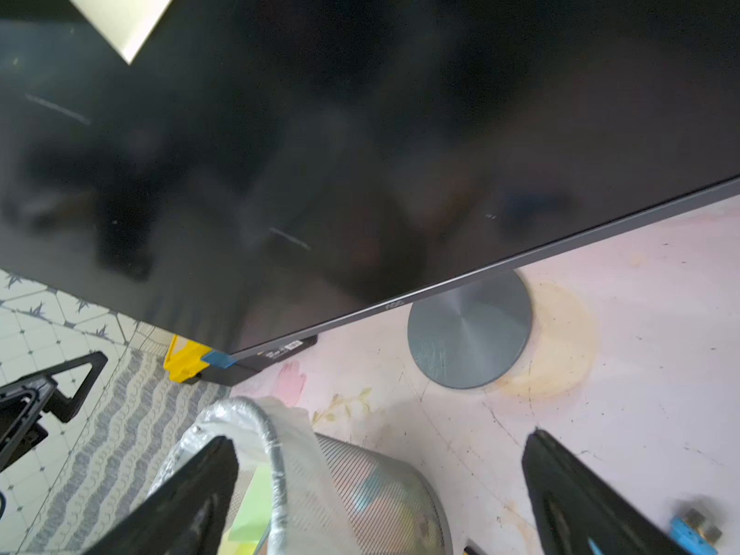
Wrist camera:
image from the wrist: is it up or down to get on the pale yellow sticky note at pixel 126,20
Up
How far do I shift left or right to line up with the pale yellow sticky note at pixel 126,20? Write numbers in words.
Left: eleven centimetres
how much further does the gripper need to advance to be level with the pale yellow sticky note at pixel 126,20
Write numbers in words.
Eleven centimetres
